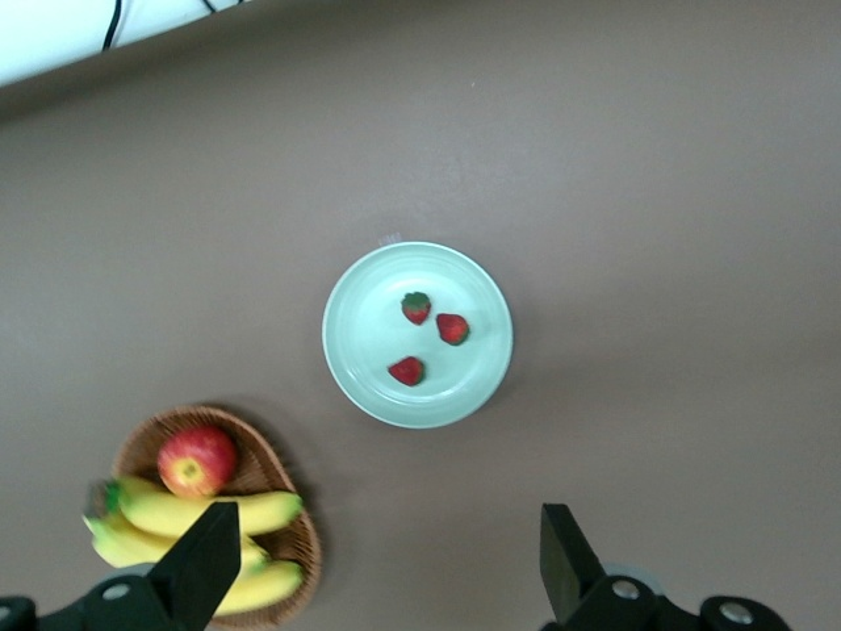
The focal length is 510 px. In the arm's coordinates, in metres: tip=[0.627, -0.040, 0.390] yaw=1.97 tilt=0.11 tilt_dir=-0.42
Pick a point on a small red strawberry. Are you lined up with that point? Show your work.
Small red strawberry: pixel (454, 329)
Spot straight below the gripper: (444, 321)
Offset right in the picture ≈ 0.010 m
Offset up in the picture ≈ -0.007 m
Picture right, in the arm's axes = (cos(yaw), sin(yaw)) = (cos(1.97), sin(1.97)) = (-0.389, 0.921)
Picture up, in the arm's axes = (-sin(yaw), cos(yaw)) = (-0.921, -0.389)
Move = offset right × picture right + offset up × picture up = 0.010 × (-0.389, 0.921) + (-0.007) × (-0.921, -0.389) = (0.003, 0.012) m
New position = tip + move = (0.627, -0.040) + (0.003, 0.012) = (0.630, -0.028) m
Length of the move = √(0.003² + 0.012²) = 0.012 m
Lined up (within 0.02 m)? 0.012 < 0.02, so yes
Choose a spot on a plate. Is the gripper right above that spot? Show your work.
Plate: pixel (365, 331)
Spot straight below the gripper: (444, 321)
Offset right in the picture ≈ -0.085 m
Offset up in the picture ≈ -0.013 m
Picture right, in the arm's axes = (cos(yaw), sin(yaw)) = (cos(1.97), sin(1.97)) = (-0.389, 0.921)
Picture up, in the arm's axes = (-sin(yaw), cos(yaw)) = (-0.921, -0.389)
Move = offset right × picture right + offset up × picture up = -0.085 × (-0.389, 0.921) + (-0.013) × (-0.921, -0.389) = (0.045, -0.073) m
New position = tip + move = (0.627, -0.040) + (0.045, -0.073) = (0.672, -0.113) m
Length of the move = √(0.045² + (-0.073)²) = 0.086 m
Lined up (within 0.02 m)? 0.086 ≥ 0.02, so no
